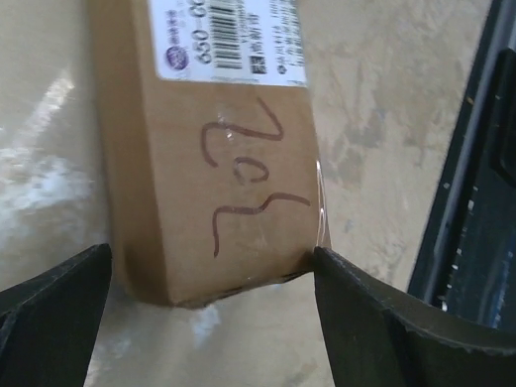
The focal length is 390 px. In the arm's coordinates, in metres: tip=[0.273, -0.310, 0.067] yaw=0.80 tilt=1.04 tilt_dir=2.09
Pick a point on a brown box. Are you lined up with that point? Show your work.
Brown box: pixel (218, 213)
Where the gripper would land if it went straight down: (210, 255)
Offset right in the image ≈ -0.005 m (measured in the arm's xy plane; from this camera angle, the point appears right of the landing spot)
Offset up in the image ≈ 0.015 m
Image right, in the arm's axes = (cos(yaw), sin(yaw)) = (cos(0.80), sin(0.80)) = (0.697, 0.717)
Image up, in the arm's axes = (-sin(yaw), cos(yaw)) = (-0.717, 0.697)
Move = offset right · image right + offset up · image up = -0.005 · (0.697, 0.717) + 0.015 · (-0.717, 0.697) = (-0.014, 0.007) m
Target = tip + move = (0.273, -0.310) + (-0.014, 0.007) = (0.259, -0.303) m
Distance to move = √((-0.014)² + 0.007²) = 0.016 m
Lined up (within 0.02 m)? 0.016 < 0.02, so yes
